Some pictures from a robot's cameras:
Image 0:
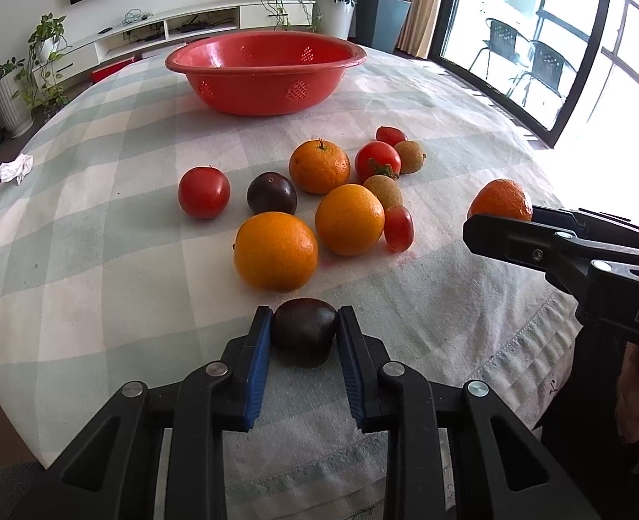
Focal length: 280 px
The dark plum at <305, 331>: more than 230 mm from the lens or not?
nope
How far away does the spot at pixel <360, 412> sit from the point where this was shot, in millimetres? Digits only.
71
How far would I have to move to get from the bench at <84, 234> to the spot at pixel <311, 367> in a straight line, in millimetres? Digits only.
167
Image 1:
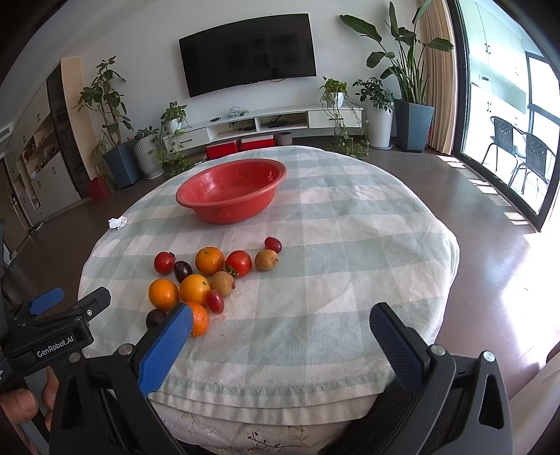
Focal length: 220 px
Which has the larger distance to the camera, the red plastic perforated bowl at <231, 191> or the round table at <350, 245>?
red plastic perforated bowl
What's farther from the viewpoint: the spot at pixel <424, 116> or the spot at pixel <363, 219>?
spot at pixel <424, 116>
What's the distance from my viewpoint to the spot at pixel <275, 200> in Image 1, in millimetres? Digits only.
384
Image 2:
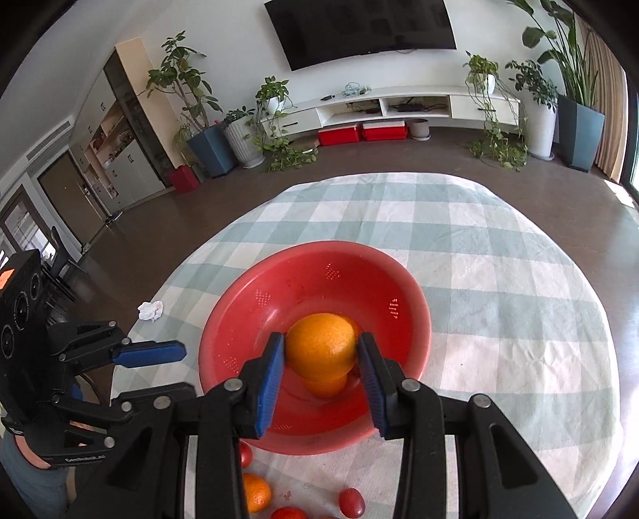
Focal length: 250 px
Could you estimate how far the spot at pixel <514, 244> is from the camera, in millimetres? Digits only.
236
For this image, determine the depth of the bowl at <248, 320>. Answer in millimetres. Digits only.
244
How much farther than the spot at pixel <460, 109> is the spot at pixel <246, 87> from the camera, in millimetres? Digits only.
551
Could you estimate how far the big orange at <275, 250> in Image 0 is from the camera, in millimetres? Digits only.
117
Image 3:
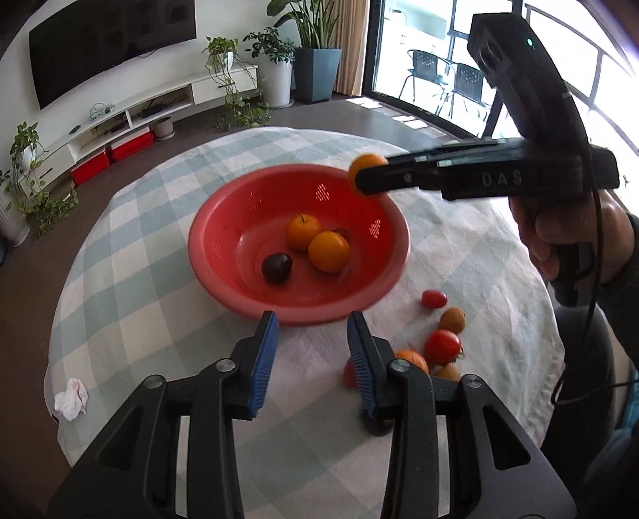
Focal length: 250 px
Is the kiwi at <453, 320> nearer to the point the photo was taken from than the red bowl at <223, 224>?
yep
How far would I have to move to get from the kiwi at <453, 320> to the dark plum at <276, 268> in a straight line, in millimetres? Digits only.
169
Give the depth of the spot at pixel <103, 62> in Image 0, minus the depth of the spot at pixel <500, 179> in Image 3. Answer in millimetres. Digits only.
1015
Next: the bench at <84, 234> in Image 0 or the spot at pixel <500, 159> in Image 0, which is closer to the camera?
bench at <84, 234> in Image 0
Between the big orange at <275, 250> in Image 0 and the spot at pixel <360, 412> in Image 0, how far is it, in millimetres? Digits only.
72
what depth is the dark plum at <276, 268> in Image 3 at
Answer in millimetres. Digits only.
222
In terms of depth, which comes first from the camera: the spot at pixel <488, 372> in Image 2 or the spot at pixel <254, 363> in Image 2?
spot at pixel <254, 363> in Image 2
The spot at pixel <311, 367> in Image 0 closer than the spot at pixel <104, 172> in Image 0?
yep
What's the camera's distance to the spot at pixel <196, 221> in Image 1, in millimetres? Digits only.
366
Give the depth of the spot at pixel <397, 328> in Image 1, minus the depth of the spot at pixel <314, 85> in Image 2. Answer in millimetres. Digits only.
-1534
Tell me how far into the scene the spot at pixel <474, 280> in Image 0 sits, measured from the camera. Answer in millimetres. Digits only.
153
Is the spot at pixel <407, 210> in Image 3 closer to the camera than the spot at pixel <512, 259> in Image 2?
nope
